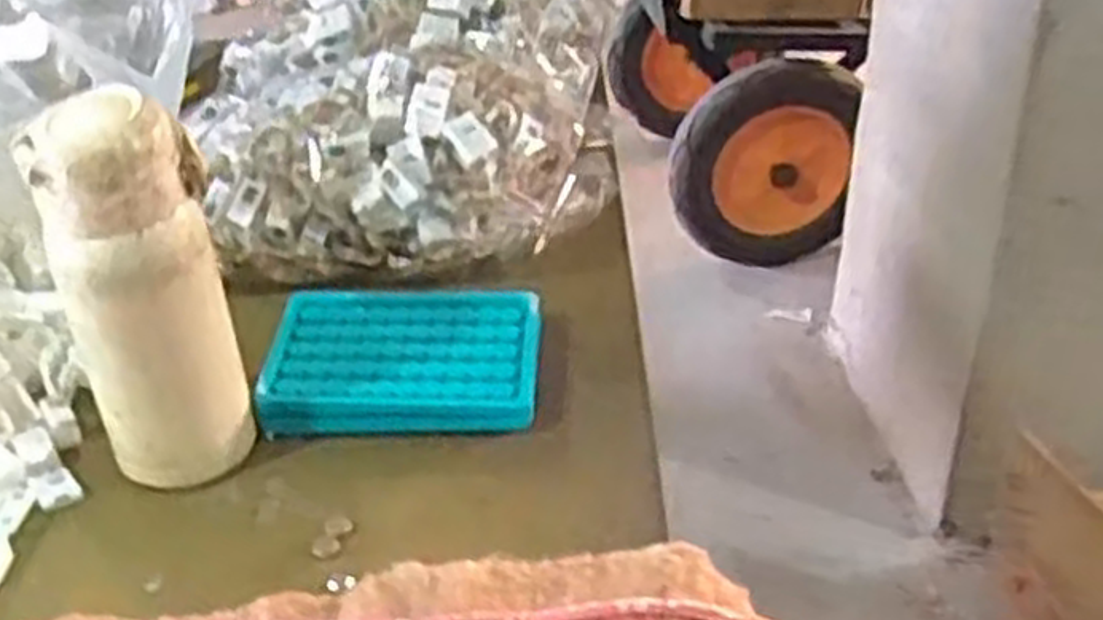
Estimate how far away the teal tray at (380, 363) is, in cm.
59.5
